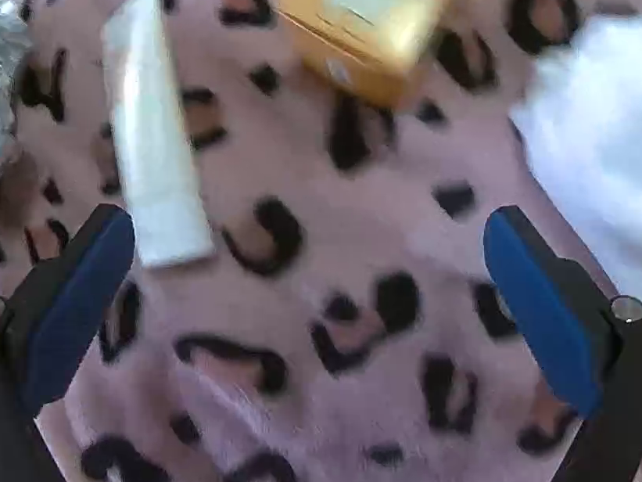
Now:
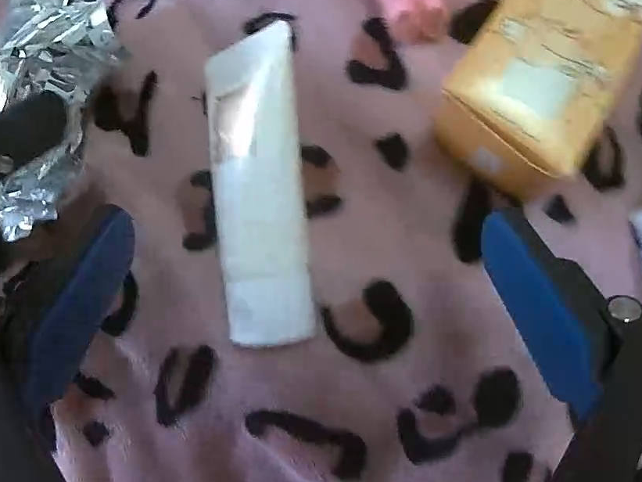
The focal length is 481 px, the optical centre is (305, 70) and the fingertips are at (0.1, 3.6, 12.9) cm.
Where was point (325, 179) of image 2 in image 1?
[211, 114]
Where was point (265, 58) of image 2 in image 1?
[139, 14]
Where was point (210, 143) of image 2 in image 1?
[108, 97]
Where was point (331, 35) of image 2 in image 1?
out of view
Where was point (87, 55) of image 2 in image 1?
[5, 41]
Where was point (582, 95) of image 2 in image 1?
out of view
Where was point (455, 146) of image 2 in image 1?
[316, 66]
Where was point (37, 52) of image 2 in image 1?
out of view
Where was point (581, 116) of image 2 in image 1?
[410, 15]
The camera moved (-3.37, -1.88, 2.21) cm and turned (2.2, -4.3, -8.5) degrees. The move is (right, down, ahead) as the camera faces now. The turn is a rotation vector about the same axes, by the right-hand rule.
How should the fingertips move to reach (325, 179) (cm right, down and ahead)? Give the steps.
Match in image 1: (211, 114)
Lens distortion: small
Without the rotation = (211, 114) rotated by (-2.2, 4.3, 8.5) degrees = (241, 120)
Parallax in x = 241 − 325 = -84 px
Pixels from centre = 241 − 305 = -64 px
Depth = (focal length × move right − pixels from centre × move ahead) / parallax = (481 × (-3.37) − (-64) × 2.21) / (-84) = (-1620.97 − (-141.44)) / (-84) = -1479.53 / (-84) = 17.6 cm
Right of the camera = (x − centre x) × depth / focal length = (325 − 305) × 17.6 / 481 = 0.7 cm
Down from the camera = (y − centre y) × depth / focal length = (179 − 70) × 17.6 / 481 = 4.0 cm
From the fingertips = (right, down, depth) − fingertips = (0.7, 4.0, 17.6) − (0.1, 3.6, 12.9) = (0.6, 0.4, 4.7) cm
Between the fingers? no
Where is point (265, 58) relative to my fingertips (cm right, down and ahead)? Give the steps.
Match in image 1: (139, 14)
Lens distortion: too large to triangulate
Estimated depth ≈ 16.2 cm
Right of the camera = (x − centre x) × depth / focal length = (265 − 305) × 16.2 / 481 = -1.3 cm
Down from the camera = (y − centre y) × depth / focal length = (58 − 70) × 16.2 / 481 = -0.4 cm
From the fingertips = (right, down, depth) − fingertips = (-1.3, -0.4, 16.2) − (0.1, 3.6, 12.9) = (-1.4, -4.0, 3.3) cm
Between the fingers? no
